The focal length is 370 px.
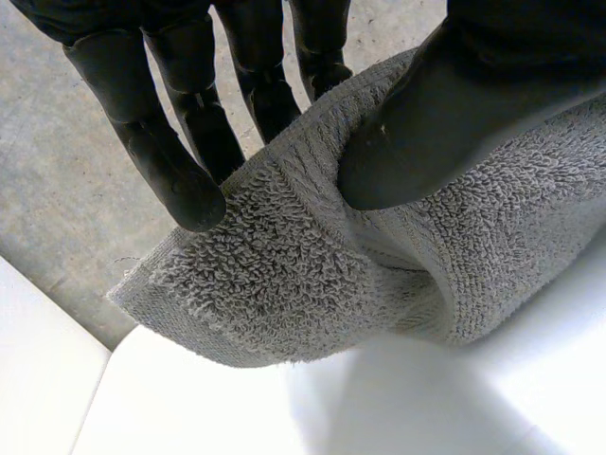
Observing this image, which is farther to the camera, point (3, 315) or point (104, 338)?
point (104, 338)

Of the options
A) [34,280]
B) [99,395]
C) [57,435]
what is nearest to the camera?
[57,435]

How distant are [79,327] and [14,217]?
0.194 m

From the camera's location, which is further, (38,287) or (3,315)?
(38,287)

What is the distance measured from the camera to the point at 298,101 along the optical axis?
63.8 cm

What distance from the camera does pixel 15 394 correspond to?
409 millimetres

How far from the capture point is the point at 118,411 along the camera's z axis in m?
0.419

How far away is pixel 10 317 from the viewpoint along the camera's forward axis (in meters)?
0.482

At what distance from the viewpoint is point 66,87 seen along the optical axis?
1.767 ft

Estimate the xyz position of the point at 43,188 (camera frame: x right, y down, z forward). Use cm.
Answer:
(-39.5, -6.4, 55.8)

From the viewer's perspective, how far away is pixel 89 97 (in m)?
0.548

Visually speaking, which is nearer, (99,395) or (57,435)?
(57,435)

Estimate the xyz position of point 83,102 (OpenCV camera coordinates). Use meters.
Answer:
(-0.328, -0.190, 0.549)

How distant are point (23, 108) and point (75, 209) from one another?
15.8 cm

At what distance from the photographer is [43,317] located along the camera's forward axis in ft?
1.758

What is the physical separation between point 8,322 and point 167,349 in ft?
0.674

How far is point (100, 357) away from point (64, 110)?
0.382m

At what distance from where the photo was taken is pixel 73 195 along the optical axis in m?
0.572

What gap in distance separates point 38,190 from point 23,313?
0.183 meters

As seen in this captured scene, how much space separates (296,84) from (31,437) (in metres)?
0.590

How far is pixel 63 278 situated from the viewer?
0.593 m

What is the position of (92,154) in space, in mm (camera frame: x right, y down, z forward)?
(-325, -116, 567)

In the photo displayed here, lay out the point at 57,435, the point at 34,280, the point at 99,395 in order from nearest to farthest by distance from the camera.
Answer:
1. the point at 57,435
2. the point at 99,395
3. the point at 34,280
